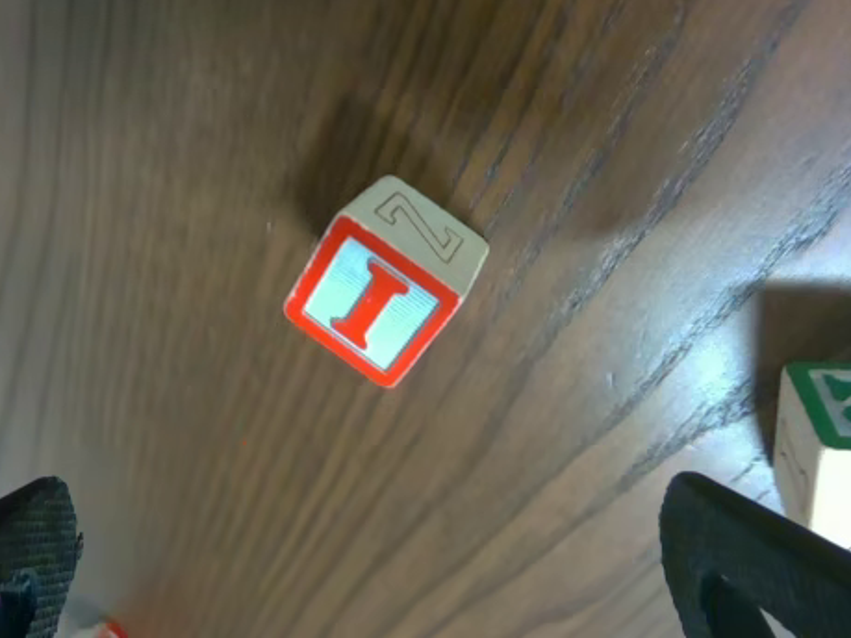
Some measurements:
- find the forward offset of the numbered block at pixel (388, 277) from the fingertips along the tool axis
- 3.6 cm
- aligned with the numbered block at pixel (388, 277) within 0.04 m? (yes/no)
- Yes
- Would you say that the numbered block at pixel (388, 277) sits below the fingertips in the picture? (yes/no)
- No
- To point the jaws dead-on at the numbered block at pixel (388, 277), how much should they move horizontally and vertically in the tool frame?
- Right 0.5 cm / up 2.7 cm
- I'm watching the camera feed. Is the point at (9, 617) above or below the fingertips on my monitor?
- Below
